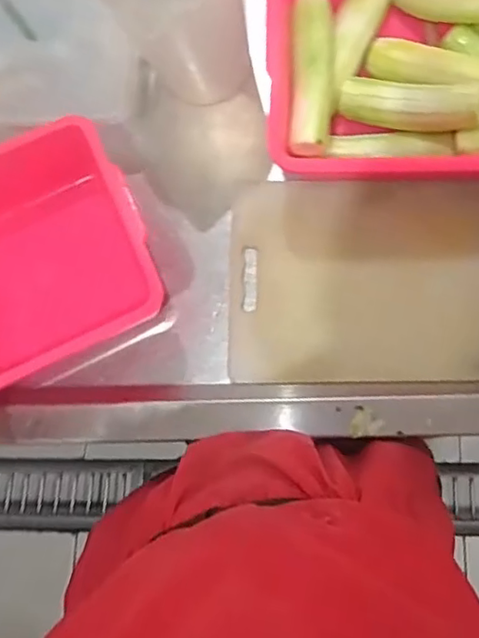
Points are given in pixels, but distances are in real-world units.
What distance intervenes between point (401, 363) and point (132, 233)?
31.6 centimetres

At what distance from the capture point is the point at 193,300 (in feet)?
2.231

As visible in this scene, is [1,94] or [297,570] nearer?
[297,570]

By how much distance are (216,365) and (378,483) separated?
0.218 m

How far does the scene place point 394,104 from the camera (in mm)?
590

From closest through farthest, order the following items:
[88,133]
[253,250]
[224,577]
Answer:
1. [224,577]
2. [88,133]
3. [253,250]

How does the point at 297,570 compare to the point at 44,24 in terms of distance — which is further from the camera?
the point at 44,24

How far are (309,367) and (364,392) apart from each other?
0.065 meters

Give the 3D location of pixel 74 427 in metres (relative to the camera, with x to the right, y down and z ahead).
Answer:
(-0.169, 0.109, 0.665)

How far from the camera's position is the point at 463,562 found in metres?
1.395

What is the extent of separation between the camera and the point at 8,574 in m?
1.608

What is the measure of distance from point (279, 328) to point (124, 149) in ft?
0.949

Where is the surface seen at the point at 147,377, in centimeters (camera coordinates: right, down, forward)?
(-9.9, 6.0, 67.9)

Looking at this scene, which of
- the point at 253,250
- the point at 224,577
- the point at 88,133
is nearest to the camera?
the point at 224,577

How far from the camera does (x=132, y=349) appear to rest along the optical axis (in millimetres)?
689

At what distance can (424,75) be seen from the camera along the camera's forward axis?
610 mm

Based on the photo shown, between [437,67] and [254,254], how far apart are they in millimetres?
297

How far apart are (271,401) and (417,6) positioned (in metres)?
0.481

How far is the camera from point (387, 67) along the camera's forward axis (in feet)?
2.053

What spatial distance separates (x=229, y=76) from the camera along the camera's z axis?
68.4cm

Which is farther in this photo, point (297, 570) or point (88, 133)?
point (88, 133)

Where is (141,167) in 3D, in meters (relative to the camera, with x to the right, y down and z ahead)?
(-0.118, -0.186, 0.707)

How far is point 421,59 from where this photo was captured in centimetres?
60.3
